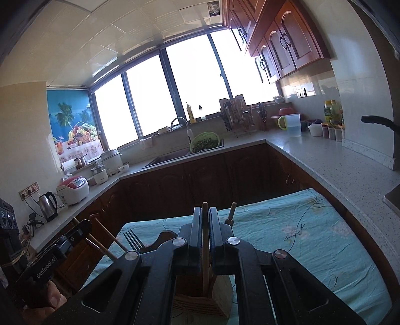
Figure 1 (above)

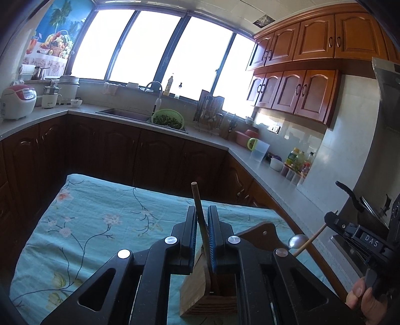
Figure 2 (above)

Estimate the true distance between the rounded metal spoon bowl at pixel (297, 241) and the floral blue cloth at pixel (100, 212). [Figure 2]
Roughly 17 inches.
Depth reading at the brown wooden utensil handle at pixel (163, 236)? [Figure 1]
Roughly 8 inches.
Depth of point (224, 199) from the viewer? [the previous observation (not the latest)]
Roughly 49 inches.
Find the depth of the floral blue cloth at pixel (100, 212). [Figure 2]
Roughly 12 inches.
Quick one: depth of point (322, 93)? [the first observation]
Roughly 29 inches.
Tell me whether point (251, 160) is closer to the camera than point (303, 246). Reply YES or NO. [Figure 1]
NO.
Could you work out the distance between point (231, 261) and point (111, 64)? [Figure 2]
Roughly 84 inches.
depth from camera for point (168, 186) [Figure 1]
Roughly 50 inches.
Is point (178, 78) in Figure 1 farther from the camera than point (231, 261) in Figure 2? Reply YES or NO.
YES.
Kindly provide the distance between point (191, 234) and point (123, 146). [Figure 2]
Roughly 50 inches.
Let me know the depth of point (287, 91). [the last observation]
Roughly 44 inches.
